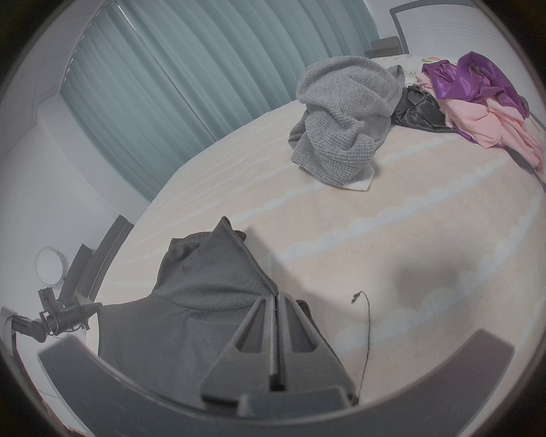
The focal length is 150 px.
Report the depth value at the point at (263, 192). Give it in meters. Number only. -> 0.217
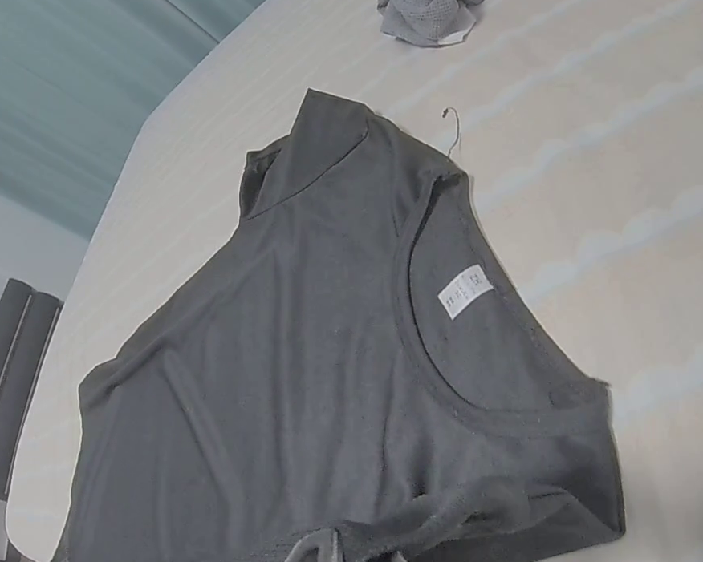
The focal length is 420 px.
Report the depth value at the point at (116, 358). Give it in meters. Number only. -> 0.517
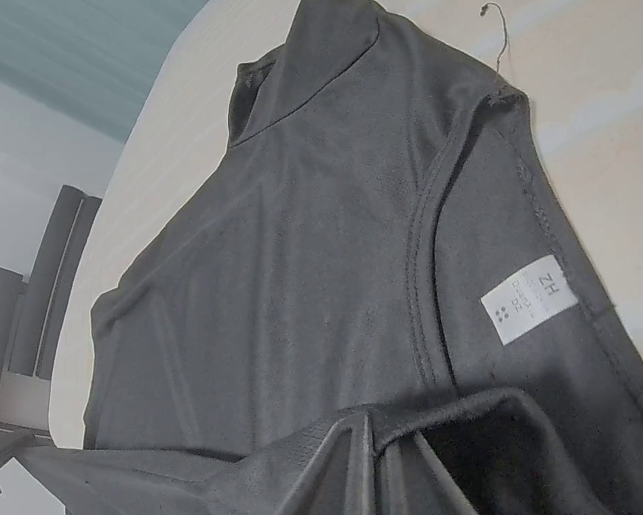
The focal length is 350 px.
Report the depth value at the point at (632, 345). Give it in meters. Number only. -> 0.083
